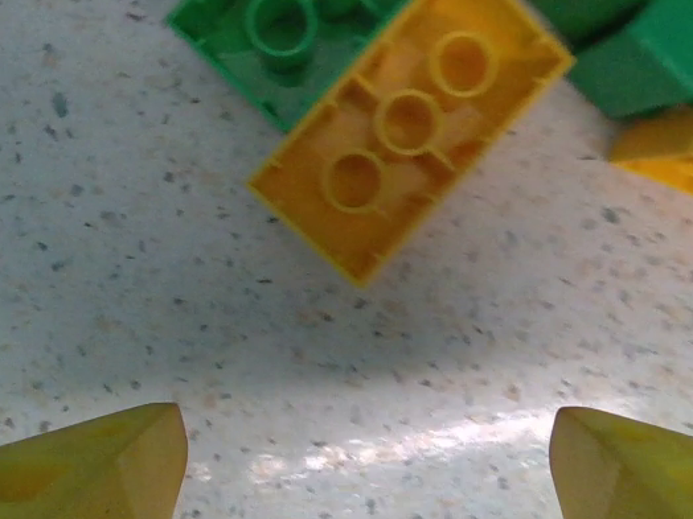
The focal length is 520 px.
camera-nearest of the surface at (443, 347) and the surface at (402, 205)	The surface at (402, 205).
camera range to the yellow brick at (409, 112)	104 millimeters.
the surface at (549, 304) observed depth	131 millimeters.
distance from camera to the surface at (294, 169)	103 millimeters.
